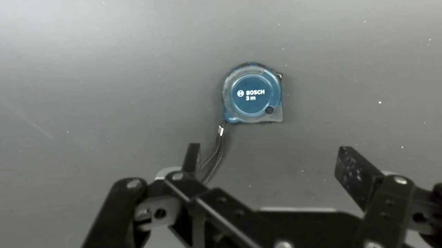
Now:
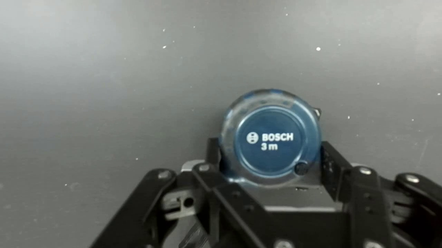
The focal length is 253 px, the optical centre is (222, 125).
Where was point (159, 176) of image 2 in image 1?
on the gripper
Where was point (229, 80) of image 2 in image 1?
[316, 128]
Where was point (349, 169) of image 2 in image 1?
on the gripper
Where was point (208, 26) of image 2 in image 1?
[299, 93]
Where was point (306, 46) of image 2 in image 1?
[372, 101]
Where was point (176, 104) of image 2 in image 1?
[277, 147]
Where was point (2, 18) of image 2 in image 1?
[150, 100]
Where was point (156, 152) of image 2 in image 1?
[264, 180]
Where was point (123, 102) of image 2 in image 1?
[239, 149]
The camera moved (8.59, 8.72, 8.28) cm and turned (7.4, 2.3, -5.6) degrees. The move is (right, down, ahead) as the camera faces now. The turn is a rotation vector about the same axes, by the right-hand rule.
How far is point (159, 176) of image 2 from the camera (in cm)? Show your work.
Same point in image 1: it moves with the camera, so can't triangulate
Estimated depth: about 11.1 cm
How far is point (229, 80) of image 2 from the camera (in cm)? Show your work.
Same point in image 1: (316, 128)
Lens distortion: small
With the camera's turn undone = (316, 128) rotated by (-7.4, -2.3, 5.6) degrees = (303, 169)
Shift in y = 169 - 80 = 89 px
Pixels from centre = 169 - 125 = 44 px
Depth = (focal length * move down - pixels from centre * move ahead) / shift = (253 * 8.72 - 44 * 8.28) / 89 = (2206.16 - 364.32) / 89 = 1841.84 / 89 = 20.7 cm
